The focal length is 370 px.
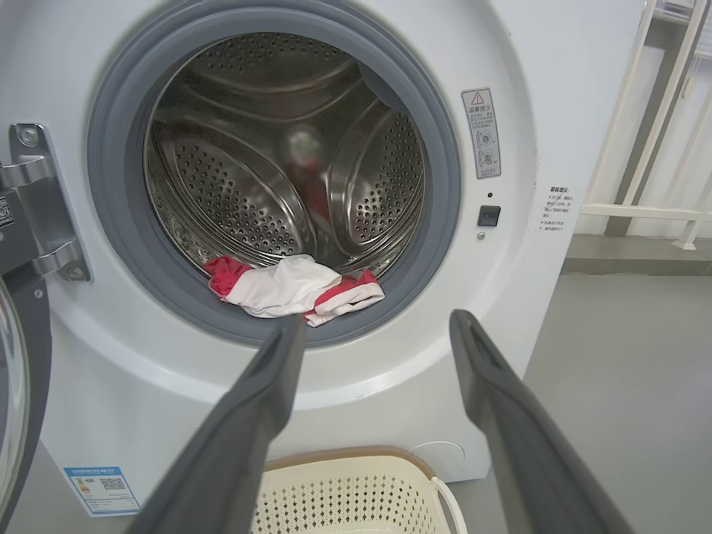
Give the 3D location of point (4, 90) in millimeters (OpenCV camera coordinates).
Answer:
(-242, -122, 249)

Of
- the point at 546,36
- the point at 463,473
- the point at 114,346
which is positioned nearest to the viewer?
the point at 546,36

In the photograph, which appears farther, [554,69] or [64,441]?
[64,441]

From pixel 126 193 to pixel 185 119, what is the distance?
0.978ft

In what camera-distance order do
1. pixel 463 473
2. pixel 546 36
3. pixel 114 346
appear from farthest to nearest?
pixel 463 473 > pixel 114 346 > pixel 546 36

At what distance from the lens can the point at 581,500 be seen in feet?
0.16

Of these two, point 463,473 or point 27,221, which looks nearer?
point 27,221

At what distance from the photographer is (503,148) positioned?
0.31 m

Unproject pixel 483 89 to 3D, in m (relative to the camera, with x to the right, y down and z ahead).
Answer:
(0.105, -0.146, 0.282)

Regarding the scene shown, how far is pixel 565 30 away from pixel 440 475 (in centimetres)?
54.5

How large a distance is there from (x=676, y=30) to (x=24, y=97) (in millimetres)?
1509

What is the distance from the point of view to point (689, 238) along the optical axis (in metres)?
1.22

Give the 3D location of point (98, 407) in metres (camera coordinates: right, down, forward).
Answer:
(-0.261, 0.143, 0.382)

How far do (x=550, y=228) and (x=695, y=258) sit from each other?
4.278 feet

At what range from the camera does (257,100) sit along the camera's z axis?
0.56 metres

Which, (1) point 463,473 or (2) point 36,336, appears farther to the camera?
(1) point 463,473

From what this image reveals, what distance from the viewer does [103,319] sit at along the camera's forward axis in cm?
35.1

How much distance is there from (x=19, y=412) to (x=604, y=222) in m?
1.60

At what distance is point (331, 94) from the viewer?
54.8cm

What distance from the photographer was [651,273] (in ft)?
3.80

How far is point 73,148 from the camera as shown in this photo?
280 millimetres

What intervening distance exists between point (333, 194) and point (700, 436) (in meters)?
0.83

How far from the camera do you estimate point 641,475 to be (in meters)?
0.54
